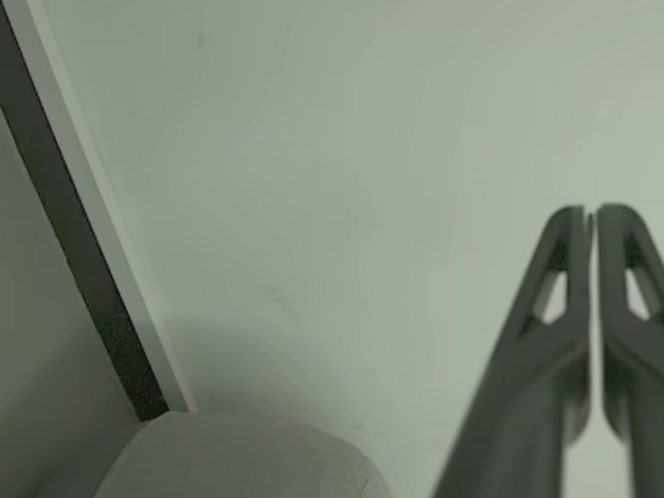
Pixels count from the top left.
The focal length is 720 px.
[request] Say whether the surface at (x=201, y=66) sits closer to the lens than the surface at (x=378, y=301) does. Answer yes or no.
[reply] Yes.
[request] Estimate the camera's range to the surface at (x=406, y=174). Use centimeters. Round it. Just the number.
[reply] 69
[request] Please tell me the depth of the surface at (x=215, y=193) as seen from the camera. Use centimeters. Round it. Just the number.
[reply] 76
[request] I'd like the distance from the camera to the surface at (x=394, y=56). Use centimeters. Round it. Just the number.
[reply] 62
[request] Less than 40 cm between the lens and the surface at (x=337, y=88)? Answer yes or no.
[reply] No.
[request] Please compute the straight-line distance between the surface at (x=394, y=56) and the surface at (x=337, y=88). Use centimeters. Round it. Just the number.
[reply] 6
